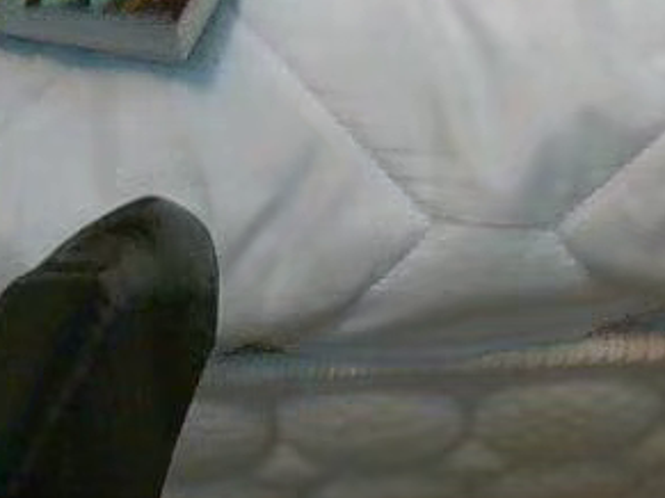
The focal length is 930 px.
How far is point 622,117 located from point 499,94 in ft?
0.118

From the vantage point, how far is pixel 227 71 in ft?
0.899

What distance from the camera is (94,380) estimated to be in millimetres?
72

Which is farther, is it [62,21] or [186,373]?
[62,21]

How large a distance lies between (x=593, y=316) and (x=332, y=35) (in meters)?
0.118

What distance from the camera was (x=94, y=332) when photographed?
0.074 metres

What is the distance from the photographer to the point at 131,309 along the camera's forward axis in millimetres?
80

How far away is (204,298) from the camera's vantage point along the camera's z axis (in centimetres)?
10.2

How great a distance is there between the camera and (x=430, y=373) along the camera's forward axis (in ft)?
1.011

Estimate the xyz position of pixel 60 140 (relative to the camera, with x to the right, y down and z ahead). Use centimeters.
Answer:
(-7.8, -3.2, 27.7)

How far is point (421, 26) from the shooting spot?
0.876ft

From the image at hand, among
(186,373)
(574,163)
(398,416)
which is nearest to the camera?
(186,373)

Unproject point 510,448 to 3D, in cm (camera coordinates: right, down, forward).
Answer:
(6.6, 7.4, 34.7)

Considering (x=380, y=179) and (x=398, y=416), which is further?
(x=398, y=416)

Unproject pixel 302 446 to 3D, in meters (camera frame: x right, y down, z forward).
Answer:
(-0.010, 0.071, 0.346)

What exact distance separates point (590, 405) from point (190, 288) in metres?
0.255

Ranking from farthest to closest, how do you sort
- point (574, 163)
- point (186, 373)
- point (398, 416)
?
point (398, 416) > point (574, 163) > point (186, 373)

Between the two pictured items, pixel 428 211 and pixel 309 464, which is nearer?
pixel 428 211

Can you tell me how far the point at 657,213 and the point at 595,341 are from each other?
57mm

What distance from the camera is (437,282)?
27.1 centimetres

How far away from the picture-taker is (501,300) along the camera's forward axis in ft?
0.903

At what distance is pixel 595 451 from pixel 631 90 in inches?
6.08

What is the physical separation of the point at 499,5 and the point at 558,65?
2.6cm
